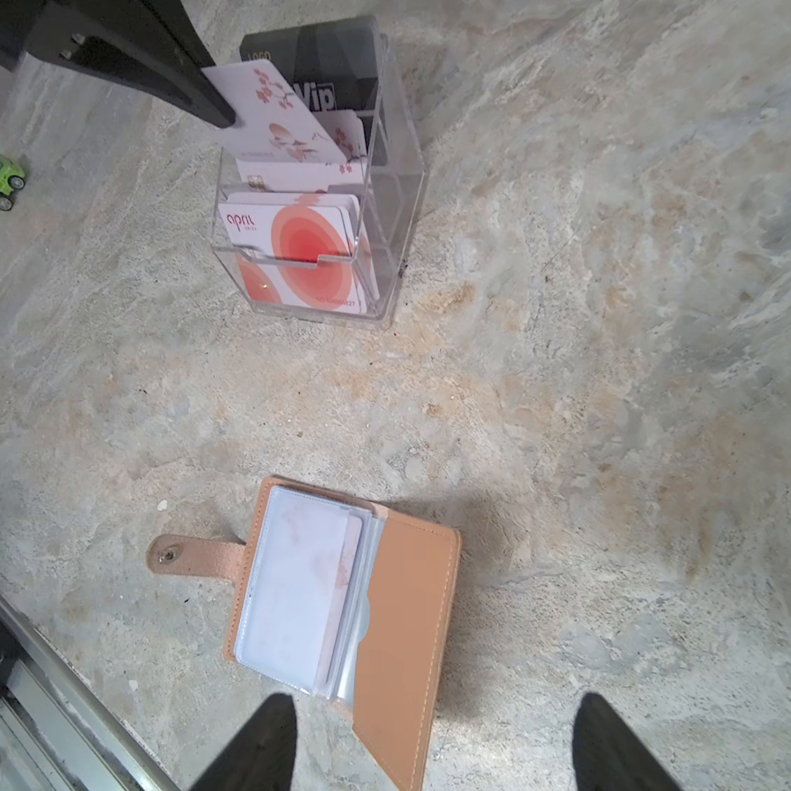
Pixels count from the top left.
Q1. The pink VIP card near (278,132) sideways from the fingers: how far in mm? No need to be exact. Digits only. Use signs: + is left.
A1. +77

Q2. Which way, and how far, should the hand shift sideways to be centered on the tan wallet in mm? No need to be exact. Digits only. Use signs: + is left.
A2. +8

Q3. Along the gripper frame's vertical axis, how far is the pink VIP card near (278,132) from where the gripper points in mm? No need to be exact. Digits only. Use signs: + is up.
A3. +113

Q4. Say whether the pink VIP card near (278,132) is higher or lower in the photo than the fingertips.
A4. higher

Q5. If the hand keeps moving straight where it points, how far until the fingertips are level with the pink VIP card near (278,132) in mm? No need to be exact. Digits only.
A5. 213

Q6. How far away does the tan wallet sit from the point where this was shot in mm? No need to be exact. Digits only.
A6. 217

